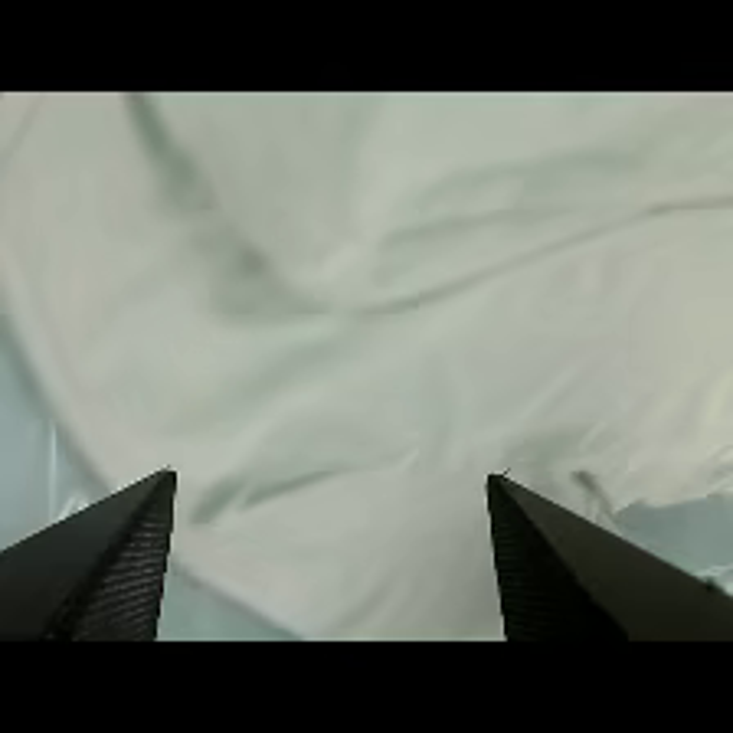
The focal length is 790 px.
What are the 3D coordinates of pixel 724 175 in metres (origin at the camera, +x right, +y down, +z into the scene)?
(0.131, -0.070, 0.270)

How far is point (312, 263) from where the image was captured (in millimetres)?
236

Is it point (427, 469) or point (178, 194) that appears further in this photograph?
point (427, 469)

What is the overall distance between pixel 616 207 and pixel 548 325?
1.90 inches

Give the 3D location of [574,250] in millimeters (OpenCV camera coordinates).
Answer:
(79, -44, 269)

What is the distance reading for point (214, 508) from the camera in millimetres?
289

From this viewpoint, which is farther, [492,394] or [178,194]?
[492,394]

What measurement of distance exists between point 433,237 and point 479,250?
0.062 feet

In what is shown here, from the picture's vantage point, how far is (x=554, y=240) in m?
0.263

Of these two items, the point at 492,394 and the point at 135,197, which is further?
the point at 492,394

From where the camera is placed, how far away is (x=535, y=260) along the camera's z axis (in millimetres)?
265

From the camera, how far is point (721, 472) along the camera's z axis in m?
0.398

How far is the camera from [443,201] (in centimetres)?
23.7

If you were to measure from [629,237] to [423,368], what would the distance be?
0.278ft

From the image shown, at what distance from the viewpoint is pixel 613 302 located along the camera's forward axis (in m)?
0.292

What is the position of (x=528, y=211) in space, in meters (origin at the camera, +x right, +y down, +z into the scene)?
(0.060, -0.054, 0.251)

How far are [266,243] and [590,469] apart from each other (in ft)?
0.666

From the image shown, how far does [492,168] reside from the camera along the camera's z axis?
23.6cm

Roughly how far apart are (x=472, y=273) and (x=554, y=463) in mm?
121

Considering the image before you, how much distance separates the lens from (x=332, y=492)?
1.002 feet

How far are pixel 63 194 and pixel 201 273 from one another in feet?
0.143
